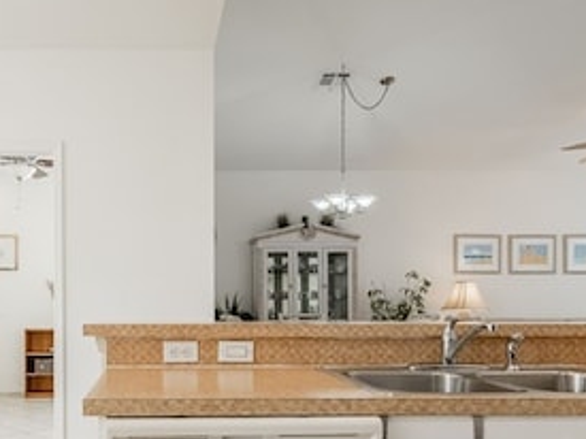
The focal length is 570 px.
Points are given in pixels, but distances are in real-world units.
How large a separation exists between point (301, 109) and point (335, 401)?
4.91 meters

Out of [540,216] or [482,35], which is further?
[540,216]

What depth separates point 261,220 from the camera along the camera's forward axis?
7020 mm

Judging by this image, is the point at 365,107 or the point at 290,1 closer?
the point at 290,1

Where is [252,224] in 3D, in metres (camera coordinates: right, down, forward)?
(-0.54, 0.09, 7.00)

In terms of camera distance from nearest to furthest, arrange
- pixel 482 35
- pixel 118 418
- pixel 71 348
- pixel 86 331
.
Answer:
pixel 118 418 < pixel 86 331 < pixel 71 348 < pixel 482 35

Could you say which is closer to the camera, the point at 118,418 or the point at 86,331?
the point at 118,418

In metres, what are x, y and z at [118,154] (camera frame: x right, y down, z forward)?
(-1.06, -0.39, 3.38)

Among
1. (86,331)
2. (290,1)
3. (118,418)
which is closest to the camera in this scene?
(118,418)

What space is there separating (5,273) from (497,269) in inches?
226

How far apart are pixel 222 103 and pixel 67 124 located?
2448 millimetres

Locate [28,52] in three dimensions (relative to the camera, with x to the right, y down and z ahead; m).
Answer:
(-1.59, -1.00, 3.34)

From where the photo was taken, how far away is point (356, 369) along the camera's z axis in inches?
74.8

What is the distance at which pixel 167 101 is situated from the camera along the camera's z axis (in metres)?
3.49

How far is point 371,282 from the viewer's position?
702 centimetres

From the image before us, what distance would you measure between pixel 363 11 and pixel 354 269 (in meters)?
2.95

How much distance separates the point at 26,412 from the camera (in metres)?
4.94

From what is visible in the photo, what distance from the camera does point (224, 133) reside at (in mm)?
6190

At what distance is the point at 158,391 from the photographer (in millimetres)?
1299

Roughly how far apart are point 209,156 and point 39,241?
3831mm

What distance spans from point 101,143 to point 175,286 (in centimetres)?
97

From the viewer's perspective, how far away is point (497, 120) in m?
6.63

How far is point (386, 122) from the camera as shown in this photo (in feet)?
21.1
